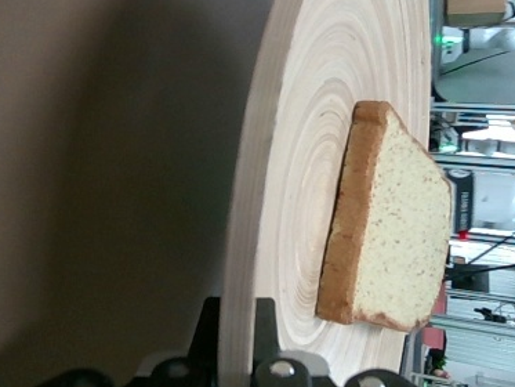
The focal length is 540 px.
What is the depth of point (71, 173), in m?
0.164
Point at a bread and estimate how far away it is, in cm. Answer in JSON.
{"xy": [390, 223], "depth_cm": 29.3}
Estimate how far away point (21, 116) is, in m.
0.143
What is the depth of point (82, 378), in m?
0.111
